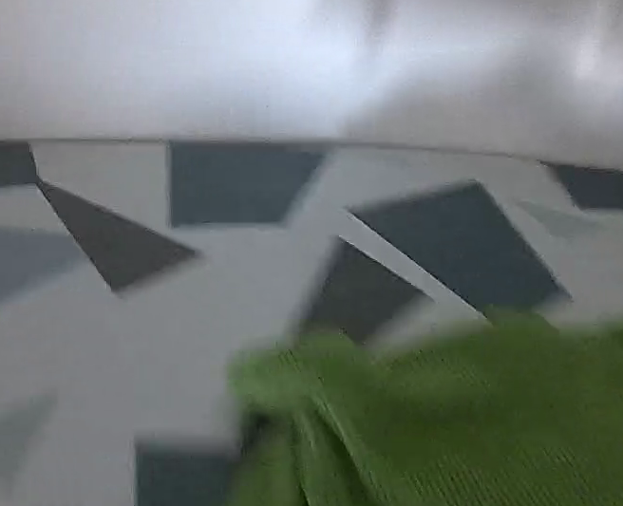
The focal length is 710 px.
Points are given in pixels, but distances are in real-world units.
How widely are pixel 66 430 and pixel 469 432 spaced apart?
150 millimetres

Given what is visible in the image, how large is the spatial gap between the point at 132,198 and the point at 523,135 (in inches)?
11.27

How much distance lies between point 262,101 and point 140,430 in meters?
0.280

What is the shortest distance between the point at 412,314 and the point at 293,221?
0.098 m

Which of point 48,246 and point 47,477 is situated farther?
point 48,246

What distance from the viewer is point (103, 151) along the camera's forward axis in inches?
17.99

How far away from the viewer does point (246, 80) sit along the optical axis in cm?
46.2

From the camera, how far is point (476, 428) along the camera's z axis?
0.250m

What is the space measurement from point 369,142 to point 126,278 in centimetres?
22.7

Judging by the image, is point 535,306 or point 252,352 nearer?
point 252,352

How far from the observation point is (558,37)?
1.550 ft

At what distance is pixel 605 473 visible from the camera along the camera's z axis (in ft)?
0.784

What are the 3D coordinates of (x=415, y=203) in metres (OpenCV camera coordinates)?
(0.063, -0.031, 0.429)

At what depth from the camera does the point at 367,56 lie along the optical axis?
46.5cm

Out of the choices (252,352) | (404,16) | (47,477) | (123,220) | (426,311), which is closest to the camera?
(47,477)

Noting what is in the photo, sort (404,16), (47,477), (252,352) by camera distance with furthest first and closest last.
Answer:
(404,16), (252,352), (47,477)

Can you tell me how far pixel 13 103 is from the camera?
44.2 cm

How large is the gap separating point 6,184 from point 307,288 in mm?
211

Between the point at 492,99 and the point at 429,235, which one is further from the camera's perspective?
the point at 492,99

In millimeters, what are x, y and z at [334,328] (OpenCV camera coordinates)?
(10, 34, 312)

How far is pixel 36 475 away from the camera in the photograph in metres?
0.225

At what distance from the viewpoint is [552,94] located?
1.619ft

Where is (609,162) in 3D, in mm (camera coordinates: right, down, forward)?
(235, -78, 527)
